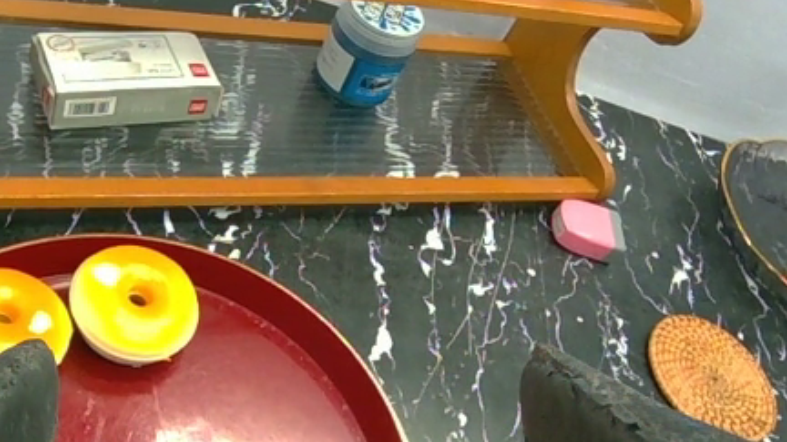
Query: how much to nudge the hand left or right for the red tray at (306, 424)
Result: Close to 0.007 meters to the right.
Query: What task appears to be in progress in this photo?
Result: A gripper appears to be handling or arranging ring-shaped, doughnut-like items on a tray.
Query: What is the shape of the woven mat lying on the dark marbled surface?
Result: The woven mat is round.
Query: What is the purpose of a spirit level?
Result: A spirit level is used to check whether a surface is horizontal or vertical.
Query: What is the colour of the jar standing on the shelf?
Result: Blue, with a pale lid
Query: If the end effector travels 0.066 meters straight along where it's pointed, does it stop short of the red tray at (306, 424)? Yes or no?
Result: yes
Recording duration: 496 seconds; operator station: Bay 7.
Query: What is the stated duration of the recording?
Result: The stated duration of the recording is 496 seconds.
